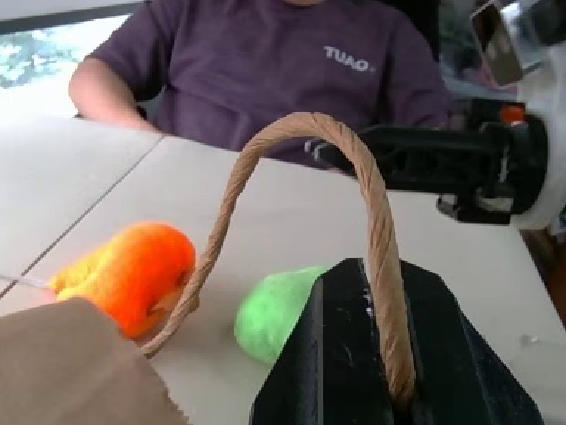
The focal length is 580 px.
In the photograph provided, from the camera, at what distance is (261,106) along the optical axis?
907mm

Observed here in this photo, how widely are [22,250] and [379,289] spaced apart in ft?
1.387

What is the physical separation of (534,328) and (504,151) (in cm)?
24.6

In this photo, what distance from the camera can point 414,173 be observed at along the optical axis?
0.879ft

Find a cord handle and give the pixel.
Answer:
[299, 124]

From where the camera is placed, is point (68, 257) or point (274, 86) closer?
point (68, 257)

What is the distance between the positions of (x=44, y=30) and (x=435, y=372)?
126.3cm

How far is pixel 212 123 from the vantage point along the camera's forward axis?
916 mm

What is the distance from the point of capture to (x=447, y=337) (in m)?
0.069

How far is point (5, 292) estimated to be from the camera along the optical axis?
392 mm

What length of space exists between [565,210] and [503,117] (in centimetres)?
5.9

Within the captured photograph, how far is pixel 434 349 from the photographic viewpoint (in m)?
0.067

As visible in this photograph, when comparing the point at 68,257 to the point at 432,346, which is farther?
the point at 68,257

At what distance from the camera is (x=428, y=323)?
0.232ft

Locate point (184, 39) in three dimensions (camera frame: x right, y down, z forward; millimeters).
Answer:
(-154, -273, 938)

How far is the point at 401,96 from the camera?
3.007 feet

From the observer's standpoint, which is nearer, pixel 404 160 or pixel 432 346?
pixel 432 346

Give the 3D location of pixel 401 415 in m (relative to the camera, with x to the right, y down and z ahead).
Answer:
(0.013, 0.022, 0.062)
